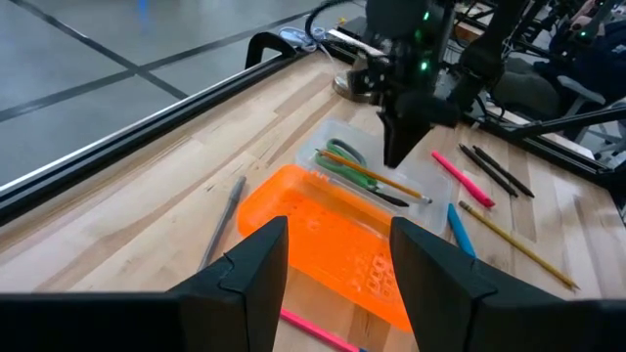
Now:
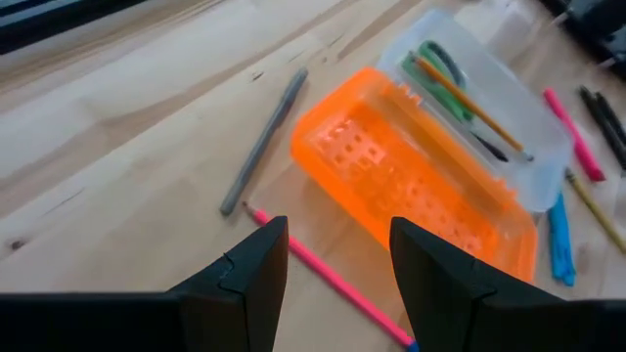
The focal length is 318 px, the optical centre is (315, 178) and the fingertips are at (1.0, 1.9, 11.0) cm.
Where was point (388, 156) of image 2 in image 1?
[316, 222]
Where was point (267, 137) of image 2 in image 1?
[222, 226]
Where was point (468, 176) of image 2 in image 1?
[381, 223]
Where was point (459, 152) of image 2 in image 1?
[366, 207]
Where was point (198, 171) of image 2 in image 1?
[174, 258]
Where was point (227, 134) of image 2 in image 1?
[193, 229]
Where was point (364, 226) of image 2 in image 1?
[306, 273]
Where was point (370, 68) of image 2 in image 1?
[288, 165]
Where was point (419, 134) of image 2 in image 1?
[336, 202]
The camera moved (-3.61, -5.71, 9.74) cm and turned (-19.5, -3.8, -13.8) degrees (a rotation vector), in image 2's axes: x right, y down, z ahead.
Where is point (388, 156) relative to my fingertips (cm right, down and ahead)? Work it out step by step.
Same point in image 1: (316, 222)
Lens distortion: small
With the camera's turn undone = (316, 222) rotated by (19.5, 3.8, 13.8) degrees = (340, 115)
Disparity in x = 340 - 388 = -48 px
Pixels from centre = 340 - 315 = 25 px
Depth = (focal length × move right - pixels from centre × move ahead) / disparity = (318 × (-3.61) - 25 × 9.74) / (-48) = (-1147.98 - 243.5) / (-48) = -1391.48 / (-48) = 29.0 cm
Right of the camera = (x - centre x) × depth / focal length = (388 - 315) × 29.0 / 318 = 6.7 cm
Down from the camera = (y - centre y) × depth / focal length = (156 - 178) × 29.0 / 318 = -2.0 cm
Offset = (right, down, depth) - fingertips = (6.7, -2.0, 29.0) - (1.0, 1.9, 11.0) = (5.7, -3.9, 18.0) cm
Would closing now pinch that exact spot? no
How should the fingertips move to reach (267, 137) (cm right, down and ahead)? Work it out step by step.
Same point in image 1: (222, 226)
Lens distortion: small
With the camera's turn undone = (222, 226) rotated by (19.5, 3.8, 13.8) degrees = (247, 96)
Disparity in y = 96 - 137 = -41 px
Pixels from centre = 96 - 178 = -82 px
Depth = (focal length × move down - pixels from centre × move ahead) / disparity = (318 × (-5.71) - (-82) × 9.74) / (-41) = (-1815.78 - (-798.68)) / (-41) = -1017.1 / (-41) = 24.8 cm
Right of the camera = (x - centre x) × depth / focal length = (267 - 315) × 24.8 / 318 = -3.7 cm
Down from the camera = (y - centre y) × depth / focal length = (137 - 178) × 24.8 / 318 = -3.2 cm
Offset = (right, down, depth) - fingertips = (-3.7, -3.2, 24.8) - (1.0, 1.9, 11.0) = (-4.7, -5.1, 13.8) cm
Would closing now pinch that exact spot? no
